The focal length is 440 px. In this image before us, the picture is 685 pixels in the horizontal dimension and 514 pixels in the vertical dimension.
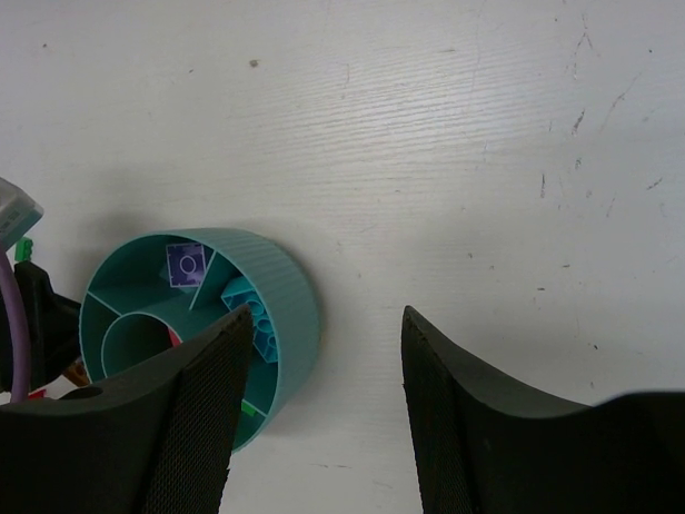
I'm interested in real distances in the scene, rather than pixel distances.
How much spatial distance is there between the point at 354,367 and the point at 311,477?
0.353 feet

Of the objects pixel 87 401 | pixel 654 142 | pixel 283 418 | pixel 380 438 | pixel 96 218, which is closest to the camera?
pixel 87 401

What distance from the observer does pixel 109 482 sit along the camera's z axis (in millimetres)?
61

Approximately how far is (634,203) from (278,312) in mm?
233

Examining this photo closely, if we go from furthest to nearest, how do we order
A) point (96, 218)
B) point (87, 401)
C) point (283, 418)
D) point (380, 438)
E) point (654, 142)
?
point (96, 218) > point (283, 418) > point (380, 438) > point (654, 142) > point (87, 401)

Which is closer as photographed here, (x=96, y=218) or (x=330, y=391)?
(x=330, y=391)

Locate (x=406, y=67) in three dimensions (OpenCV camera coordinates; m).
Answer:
(0.044, -0.132, 0.304)

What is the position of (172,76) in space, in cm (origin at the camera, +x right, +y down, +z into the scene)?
(-13.8, -14.7, 35.6)

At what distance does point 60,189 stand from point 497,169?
15.02 inches

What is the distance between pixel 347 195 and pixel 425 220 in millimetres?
61

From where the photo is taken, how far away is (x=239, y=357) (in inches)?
5.14

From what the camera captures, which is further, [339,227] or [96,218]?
[96,218]

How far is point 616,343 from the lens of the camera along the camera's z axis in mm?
284

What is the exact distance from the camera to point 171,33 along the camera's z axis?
0.352 m

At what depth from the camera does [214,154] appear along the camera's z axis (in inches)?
13.91

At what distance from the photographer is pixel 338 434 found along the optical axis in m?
0.349

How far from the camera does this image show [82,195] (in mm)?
395

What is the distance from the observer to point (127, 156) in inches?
14.84

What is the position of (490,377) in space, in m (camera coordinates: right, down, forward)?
(0.030, 0.024, 0.086)

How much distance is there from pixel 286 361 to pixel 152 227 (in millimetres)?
198

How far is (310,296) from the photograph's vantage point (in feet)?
1.027

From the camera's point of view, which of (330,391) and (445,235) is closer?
(445,235)

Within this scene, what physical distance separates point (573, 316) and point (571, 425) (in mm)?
282
